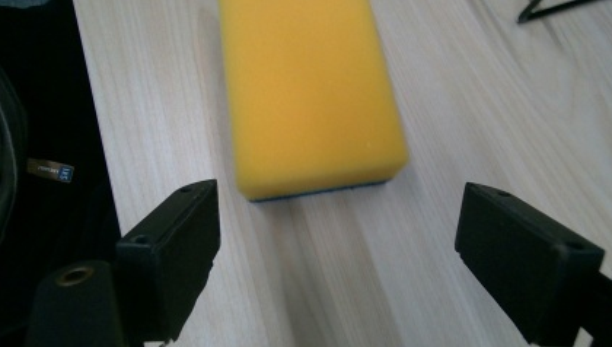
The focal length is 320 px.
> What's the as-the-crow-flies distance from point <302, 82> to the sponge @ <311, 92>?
0.6 cm
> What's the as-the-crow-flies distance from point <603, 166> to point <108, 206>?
32.7 cm
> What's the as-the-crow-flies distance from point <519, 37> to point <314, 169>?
15.3 cm
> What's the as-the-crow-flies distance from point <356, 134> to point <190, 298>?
8.4 cm
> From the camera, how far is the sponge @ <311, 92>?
13.2 cm
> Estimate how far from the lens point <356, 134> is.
12.8 cm
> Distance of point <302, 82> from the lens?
13.3 cm
